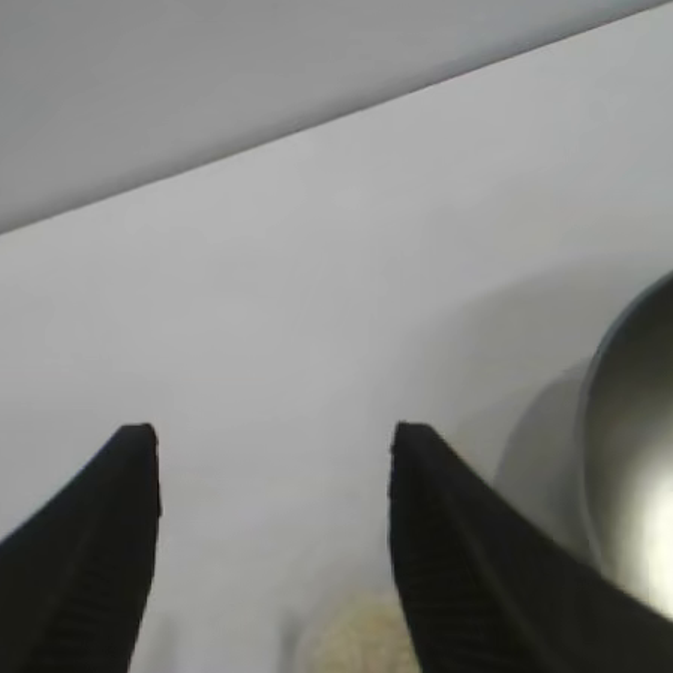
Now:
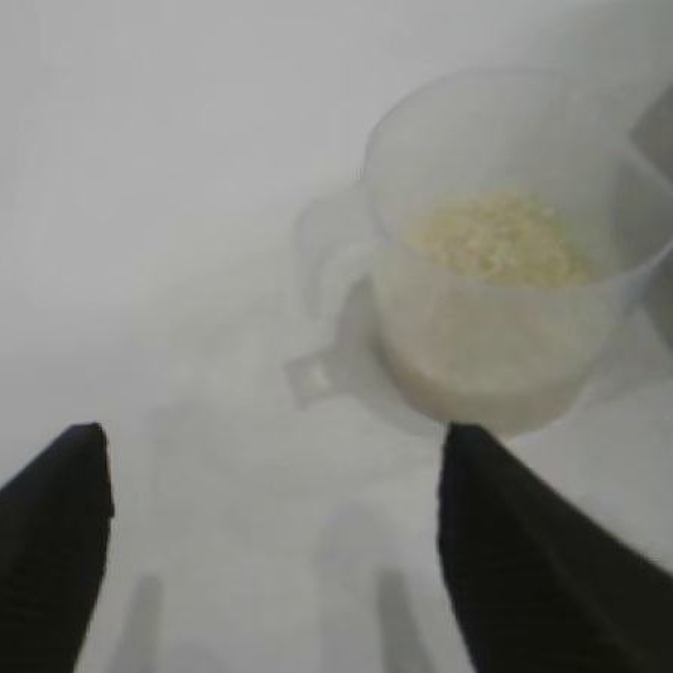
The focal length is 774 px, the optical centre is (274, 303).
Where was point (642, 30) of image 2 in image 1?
[493, 332]
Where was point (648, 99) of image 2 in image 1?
[500, 415]
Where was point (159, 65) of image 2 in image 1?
[81, 382]
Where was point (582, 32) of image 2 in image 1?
[445, 334]
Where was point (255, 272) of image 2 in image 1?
[188, 632]
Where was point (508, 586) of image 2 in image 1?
on the gripper
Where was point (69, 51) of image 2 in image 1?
out of view
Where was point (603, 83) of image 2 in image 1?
[464, 396]
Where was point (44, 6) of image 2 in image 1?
out of view
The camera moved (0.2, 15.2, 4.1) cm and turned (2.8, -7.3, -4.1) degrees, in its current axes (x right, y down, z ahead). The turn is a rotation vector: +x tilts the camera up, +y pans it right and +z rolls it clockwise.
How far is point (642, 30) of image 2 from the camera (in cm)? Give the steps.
In image 1: (493, 332)
Lens distortion: small
With the camera's turn undone = (493, 332) rotated by (-2.8, 7.3, 4.1) degrees = (601, 392)
Shift in y = 392 - 30 = 362 px
Pixels from centre = 392 - 303 = 89 px
Depth = (focal length * move down - pixels from centre * move ahead) / shift = (774 * 15.2 - 89 * 4.1) / 362 = (11764.8 - 364.9) / 362 = 11399.9 / 362 = 31.5 cm
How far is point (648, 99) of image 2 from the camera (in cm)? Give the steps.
In image 1: (500, 415)
Lens distortion: small
With the camera's turn undone = (500, 415) rotated by (-2.8, 7.3, 4.1) degrees = (604, 481)
Shift in y = 481 - 99 = 382 px
Pixels from centre = 481 - 303 = 178 px
Depth = (focal length * move down - pixels from centre * move ahead) / shift = (774 * 15.2 - 178 * 4.1) / 382 = (11764.8 - 729.8) / 382 = 11035 / 382 = 28.9 cm
